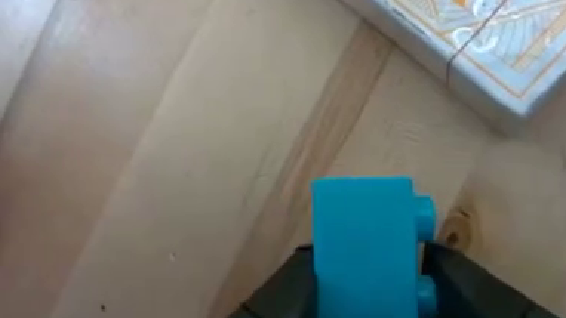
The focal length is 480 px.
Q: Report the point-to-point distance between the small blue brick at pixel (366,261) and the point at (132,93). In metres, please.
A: 0.094 m
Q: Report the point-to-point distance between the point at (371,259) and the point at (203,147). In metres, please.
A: 0.068 m
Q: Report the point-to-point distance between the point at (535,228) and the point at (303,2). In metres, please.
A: 0.085 m
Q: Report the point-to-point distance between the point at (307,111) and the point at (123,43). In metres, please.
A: 0.064 m
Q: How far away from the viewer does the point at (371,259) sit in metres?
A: 0.086 m
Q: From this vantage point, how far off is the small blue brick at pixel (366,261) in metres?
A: 0.086 m
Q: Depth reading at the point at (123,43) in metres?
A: 0.153 m
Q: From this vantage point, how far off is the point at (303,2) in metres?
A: 0.136 m
